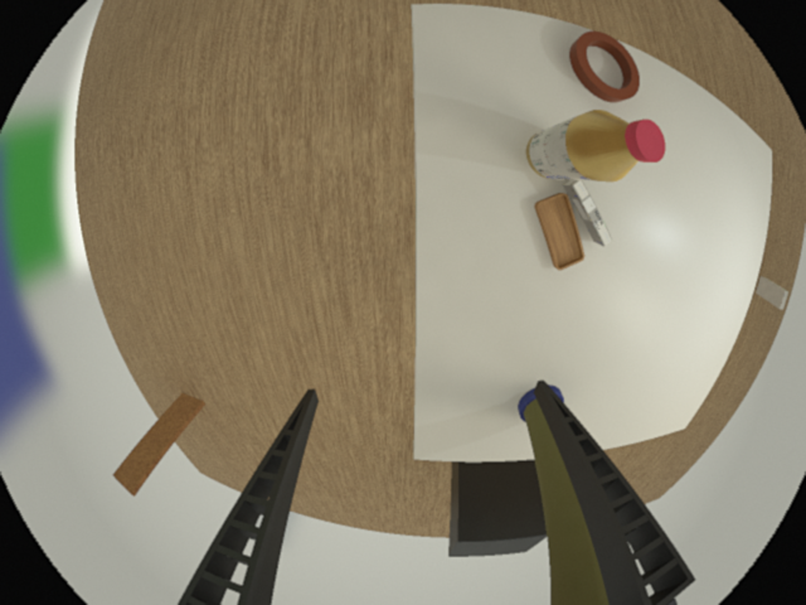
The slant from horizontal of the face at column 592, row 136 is 64 degrees.
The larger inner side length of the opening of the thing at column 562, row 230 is 9.2 cm.
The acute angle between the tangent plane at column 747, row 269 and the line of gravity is 90 degrees.
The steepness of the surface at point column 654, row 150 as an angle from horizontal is 0 degrees.
